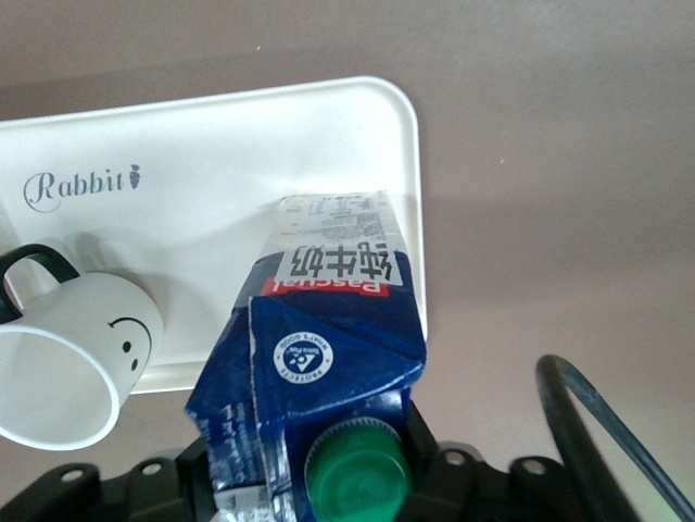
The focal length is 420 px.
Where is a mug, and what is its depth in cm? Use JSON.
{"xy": [67, 363], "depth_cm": 29.4}
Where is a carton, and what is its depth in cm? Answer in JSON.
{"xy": [319, 347], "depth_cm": 13.2}
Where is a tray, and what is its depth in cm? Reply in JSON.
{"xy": [217, 153], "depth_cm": 27.9}
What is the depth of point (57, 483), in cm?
10.2
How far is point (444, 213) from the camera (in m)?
0.302
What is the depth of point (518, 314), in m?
0.335
